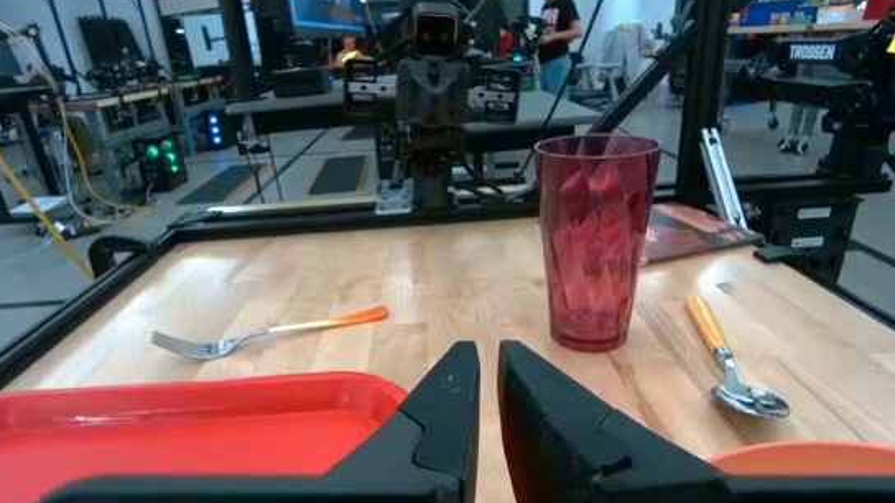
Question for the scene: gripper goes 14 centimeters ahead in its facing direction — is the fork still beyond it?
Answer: Yes
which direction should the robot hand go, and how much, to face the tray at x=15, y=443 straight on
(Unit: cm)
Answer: Left: 31.4 centimeters, down: 18.2 centimeters
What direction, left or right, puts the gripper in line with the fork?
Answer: Left
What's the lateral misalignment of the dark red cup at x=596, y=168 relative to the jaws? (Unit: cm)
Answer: Right: 9.8 centimeters
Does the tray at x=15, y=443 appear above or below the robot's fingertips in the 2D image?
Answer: Below
